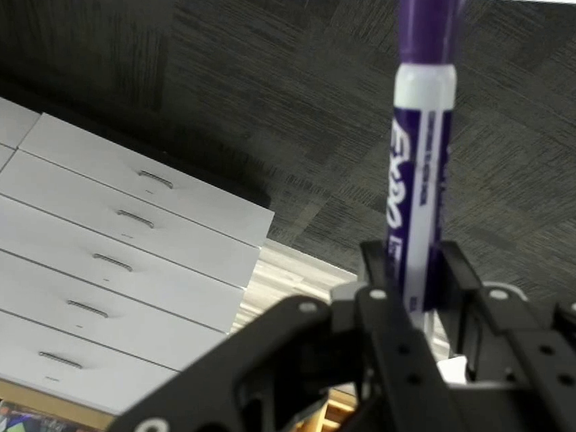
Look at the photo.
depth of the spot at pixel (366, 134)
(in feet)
4.3
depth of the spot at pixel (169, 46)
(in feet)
4.2
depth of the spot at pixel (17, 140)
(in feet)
4.9
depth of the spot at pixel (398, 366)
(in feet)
0.3
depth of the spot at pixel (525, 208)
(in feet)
4.5
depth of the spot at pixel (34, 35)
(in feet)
4.7
